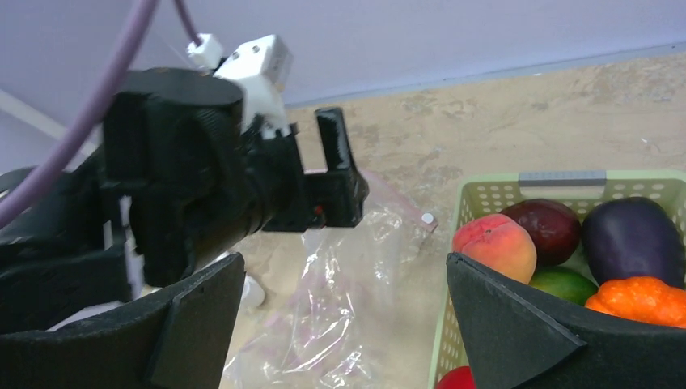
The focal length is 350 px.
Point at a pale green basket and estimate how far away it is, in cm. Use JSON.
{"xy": [489, 192], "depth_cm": 41.4}
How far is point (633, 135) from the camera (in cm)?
43.4
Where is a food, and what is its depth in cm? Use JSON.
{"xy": [548, 220], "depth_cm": 36.0}
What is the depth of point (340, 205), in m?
0.292
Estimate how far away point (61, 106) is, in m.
0.614
